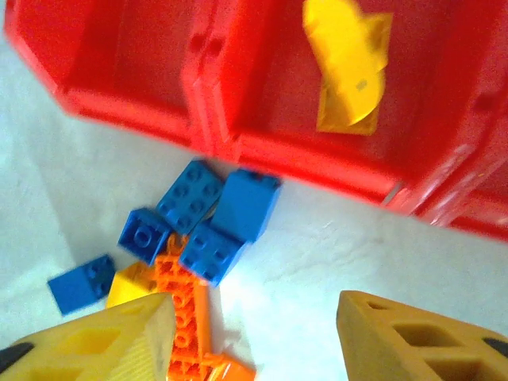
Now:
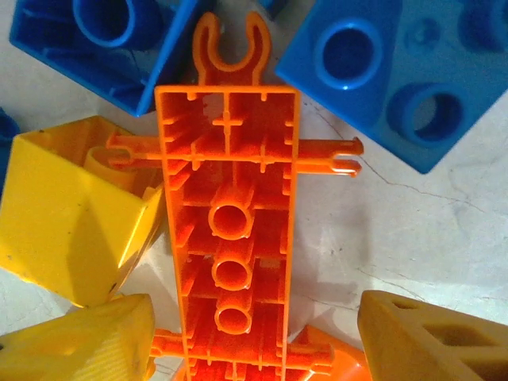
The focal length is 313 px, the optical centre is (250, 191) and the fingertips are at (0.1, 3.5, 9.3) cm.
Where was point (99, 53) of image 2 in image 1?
[141, 248]
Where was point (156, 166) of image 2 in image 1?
[155, 281]
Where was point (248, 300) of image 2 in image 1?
[185, 332]
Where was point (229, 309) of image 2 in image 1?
[179, 336]
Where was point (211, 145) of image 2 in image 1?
[170, 275]
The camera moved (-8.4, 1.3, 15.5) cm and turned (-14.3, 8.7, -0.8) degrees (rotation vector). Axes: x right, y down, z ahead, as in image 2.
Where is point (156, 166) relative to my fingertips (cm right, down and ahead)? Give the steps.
In image 1: (155, 281)
Lens distortion: small
Without the rotation = (155, 281) rotated by (14.3, -8.7, 0.8) degrees = (104, 202)
Shift in x = 104 - 156 = -52 px
Pixels from centre = 104 - 250 = -146 px
Depth = (focal length * move right - pixels from centre * move ahead) / shift = (313 * (-8.4) - (-146) * 15.5) / (-52) = (-2629.2 - (-2263)) / (-52) = -366.2 / (-52) = 7.0 cm
Right of the camera = (x - centre x) * depth / focal length = (156 - 250) * 7.0 / 313 = -2.1 cm
Down from the camera = (y - centre y) * depth / focal length = (166 - 191) * 7.0 / 313 = -0.6 cm
From the fingertips = (right, down, depth) - fingertips = (-2.1, -0.6, 7.0) - (0.1, 3.5, 9.3) = (-2.2, -4.1, -2.3) cm
Would the fingertips close on that exact spot? no
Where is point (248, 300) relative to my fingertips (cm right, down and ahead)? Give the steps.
In image 1: (185, 332)
Lens distortion: small
Without the rotation = (185, 332) rotated by (14.3, -8.7, 0.8) degrees = (139, 249)
Shift in x = 139 - 248 = -109 px
Pixels from centre = 139 - 250 = -111 px
Depth = (focal length * move right - pixels from centre * move ahead) / shift = (313 * (-8.4) - (-111) * 15.5) / (-109) = (-2629.2 - (-1720.5)) / (-109) = -908.7 / (-109) = 8.3 cm
Right of the camera = (x - centre x) * depth / focal length = (248 - 250) * 8.3 / 313 = -0.1 cm
Down from the camera = (y - centre y) * depth / focal length = (300 - 191) * 8.3 / 313 = 2.9 cm
From the fingertips = (right, down, depth) - fingertips = (-0.1, 2.9, 8.3) - (0.1, 3.5, 9.3) = (-0.2, -0.6, -1.0) cm
Would the fingertips close on that exact spot? yes
